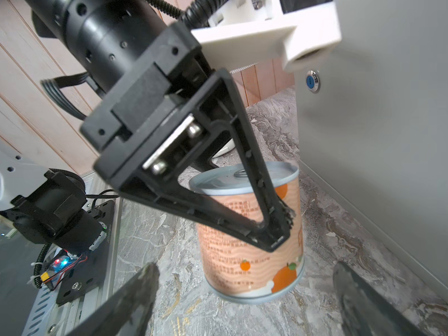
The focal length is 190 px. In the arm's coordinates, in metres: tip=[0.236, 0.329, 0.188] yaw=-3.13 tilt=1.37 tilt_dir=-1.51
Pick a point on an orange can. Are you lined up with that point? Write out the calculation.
Orange can: at (251, 262)
Spot straight below the gripper: (248, 282)
Gap right in the image ≈ 0.004 m
Gap up in the image ≈ 0.006 m
Image right, in the arm's axes = (cos(yaw), sin(yaw)) = (cos(-3.13), sin(-3.13)) = (-1.000, -0.012)
Image up, in the arm's axes = (-sin(yaw), cos(yaw)) = (0.012, -1.000)
Move = gap right · image right + gap up · image up = 0.004 · (-1.000, -0.012) + 0.006 · (0.012, -1.000) = (-0.004, -0.006) m
Goal = tip + move = (0.236, 0.329) + (-0.004, -0.006) = (0.232, 0.323) m
Distance to move = √((-0.004)² + (-0.006)²) = 0.007 m
Lined up (within 0.02 m)? 0.007 < 0.02, so yes
